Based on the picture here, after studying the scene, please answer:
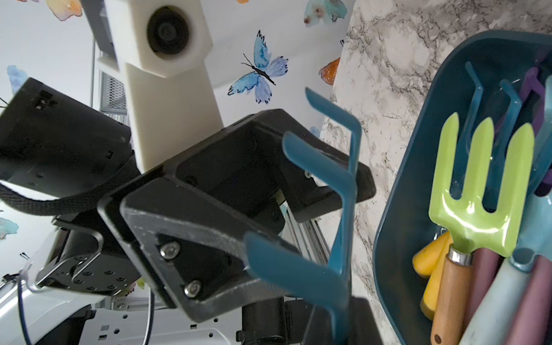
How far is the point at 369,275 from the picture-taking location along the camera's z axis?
1.371ft

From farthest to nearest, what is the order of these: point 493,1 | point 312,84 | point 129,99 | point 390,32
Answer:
point 312,84, point 390,32, point 493,1, point 129,99

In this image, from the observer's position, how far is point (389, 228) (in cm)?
28.9

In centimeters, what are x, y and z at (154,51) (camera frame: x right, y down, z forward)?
(-4.5, -4.4, 12.3)

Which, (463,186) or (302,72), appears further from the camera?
(302,72)

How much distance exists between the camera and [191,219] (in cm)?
11.4

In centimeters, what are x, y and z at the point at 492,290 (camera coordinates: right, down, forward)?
(15.3, 7.8, 19.1)

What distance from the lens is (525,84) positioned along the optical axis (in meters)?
0.18

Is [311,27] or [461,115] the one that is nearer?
[461,115]

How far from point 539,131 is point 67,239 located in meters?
0.32

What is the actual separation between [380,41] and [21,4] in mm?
601

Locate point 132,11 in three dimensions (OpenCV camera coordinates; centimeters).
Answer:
(-5.0, -5.4, 11.4)

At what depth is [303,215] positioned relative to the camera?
6.72 inches

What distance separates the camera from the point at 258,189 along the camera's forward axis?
17.5cm

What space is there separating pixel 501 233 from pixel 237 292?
0.580 ft

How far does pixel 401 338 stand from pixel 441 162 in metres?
0.15

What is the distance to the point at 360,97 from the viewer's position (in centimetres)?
47.9

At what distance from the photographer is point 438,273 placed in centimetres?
25.0

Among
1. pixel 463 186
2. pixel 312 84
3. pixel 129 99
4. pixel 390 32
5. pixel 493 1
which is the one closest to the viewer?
pixel 129 99

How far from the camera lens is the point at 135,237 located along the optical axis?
0.14 metres

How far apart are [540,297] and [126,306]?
46.4cm

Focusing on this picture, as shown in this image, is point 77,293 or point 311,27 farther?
point 311,27

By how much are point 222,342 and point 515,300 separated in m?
0.40
